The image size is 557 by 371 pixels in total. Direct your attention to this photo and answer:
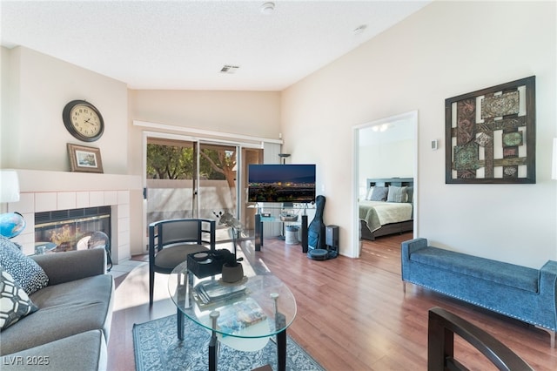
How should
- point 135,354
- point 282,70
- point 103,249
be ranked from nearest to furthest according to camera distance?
point 135,354 < point 103,249 < point 282,70

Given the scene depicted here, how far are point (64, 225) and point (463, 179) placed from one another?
477 centimetres

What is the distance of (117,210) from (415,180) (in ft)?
13.6

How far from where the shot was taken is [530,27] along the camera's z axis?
7.30ft

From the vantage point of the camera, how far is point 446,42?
9.13 ft

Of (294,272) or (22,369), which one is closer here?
(22,369)

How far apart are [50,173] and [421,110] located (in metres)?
4.46

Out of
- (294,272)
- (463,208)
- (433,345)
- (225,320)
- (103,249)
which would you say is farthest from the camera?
(294,272)

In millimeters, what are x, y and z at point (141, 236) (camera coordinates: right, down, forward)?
(-2245, 834, 3977)

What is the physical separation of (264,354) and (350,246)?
8.41ft

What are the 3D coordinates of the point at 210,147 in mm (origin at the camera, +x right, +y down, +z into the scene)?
(-1338, -741, 4754)

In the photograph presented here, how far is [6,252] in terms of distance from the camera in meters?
1.56

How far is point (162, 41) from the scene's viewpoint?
2.69 metres

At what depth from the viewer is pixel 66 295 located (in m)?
1.60

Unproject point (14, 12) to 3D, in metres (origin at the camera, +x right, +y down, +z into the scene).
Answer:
(-2.29, -1.50, 2.11)

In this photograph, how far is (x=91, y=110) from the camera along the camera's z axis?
129 inches

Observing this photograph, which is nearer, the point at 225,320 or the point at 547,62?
the point at 225,320

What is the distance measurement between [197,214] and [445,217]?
3.84 meters

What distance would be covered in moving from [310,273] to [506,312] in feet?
6.30

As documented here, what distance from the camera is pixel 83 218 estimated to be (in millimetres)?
3258

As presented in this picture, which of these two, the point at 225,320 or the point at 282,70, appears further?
the point at 282,70

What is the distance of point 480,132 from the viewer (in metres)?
2.53

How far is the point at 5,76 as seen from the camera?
8.80 feet
